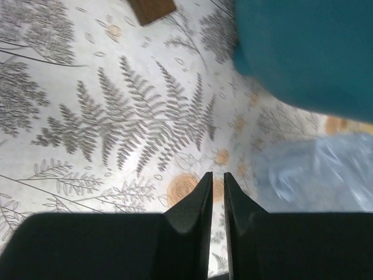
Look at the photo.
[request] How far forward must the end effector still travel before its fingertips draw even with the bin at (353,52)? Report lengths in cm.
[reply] 6.1 cm.
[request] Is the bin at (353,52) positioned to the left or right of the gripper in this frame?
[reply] Right.
